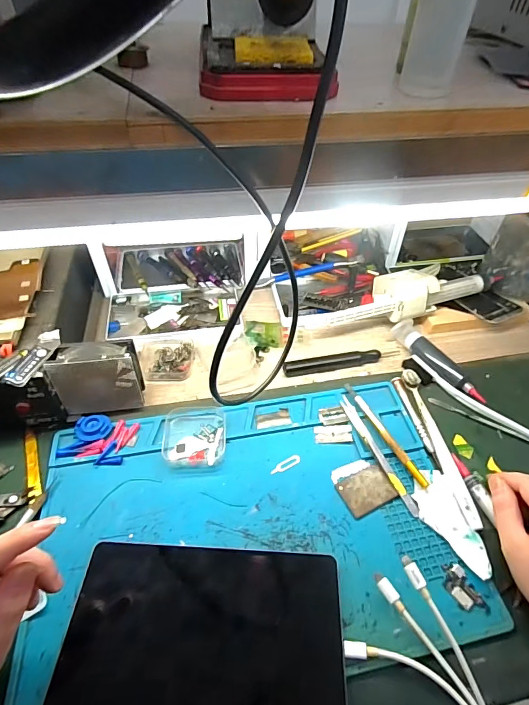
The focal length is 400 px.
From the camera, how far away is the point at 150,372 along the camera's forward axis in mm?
486

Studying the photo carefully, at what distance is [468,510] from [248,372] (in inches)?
10.29

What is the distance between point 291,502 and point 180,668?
0.486 ft

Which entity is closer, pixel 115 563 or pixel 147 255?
pixel 115 563

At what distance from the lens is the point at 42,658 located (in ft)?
0.993

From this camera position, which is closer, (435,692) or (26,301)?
(435,692)

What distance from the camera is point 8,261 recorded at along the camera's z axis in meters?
0.437

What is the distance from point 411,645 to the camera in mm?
308

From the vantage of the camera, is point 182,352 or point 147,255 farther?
point 147,255

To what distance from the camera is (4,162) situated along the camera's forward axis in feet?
0.785

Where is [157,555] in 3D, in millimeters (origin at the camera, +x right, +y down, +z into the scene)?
(-88, 168, 337)

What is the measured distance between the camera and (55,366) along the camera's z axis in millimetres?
378

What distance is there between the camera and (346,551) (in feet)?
1.163

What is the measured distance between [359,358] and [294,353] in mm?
80

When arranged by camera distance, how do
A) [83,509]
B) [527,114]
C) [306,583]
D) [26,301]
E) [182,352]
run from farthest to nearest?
[182,352], [26,301], [83,509], [306,583], [527,114]

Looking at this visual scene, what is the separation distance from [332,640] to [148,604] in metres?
0.143

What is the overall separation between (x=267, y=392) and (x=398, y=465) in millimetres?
159

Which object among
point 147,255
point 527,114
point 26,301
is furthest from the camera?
point 147,255

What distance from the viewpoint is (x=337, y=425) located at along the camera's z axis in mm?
434

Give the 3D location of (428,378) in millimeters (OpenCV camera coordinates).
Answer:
(199, 31, 482)

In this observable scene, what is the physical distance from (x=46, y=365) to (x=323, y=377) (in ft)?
0.970

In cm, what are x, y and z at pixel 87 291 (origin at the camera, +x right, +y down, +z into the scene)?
(-23.5, -8.2, 52.9)

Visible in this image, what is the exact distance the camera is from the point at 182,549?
1.114ft
